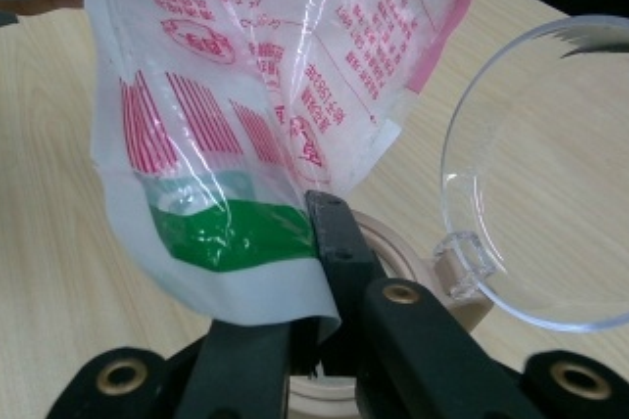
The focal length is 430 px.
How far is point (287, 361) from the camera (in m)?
0.06
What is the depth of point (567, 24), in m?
0.11
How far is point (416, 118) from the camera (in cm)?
34.8
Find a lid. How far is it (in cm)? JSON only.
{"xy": [602, 79], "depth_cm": 12.1}
